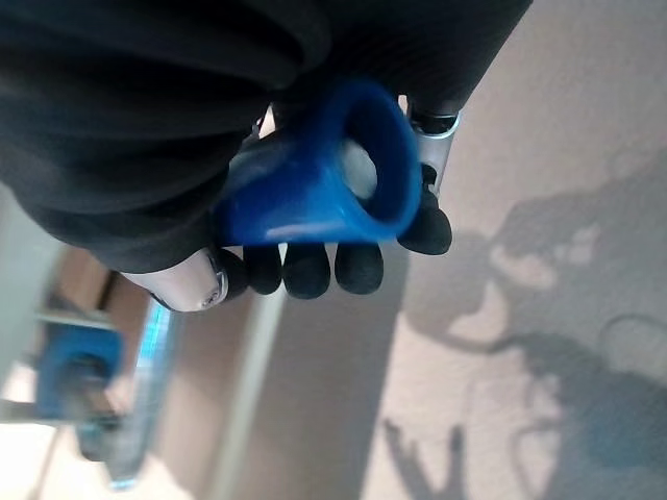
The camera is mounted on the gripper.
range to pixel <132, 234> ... 6.2 cm
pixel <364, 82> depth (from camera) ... 7.6 cm
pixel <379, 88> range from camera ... 7.8 cm
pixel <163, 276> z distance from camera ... 8.4 cm
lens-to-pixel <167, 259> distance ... 7.7 cm
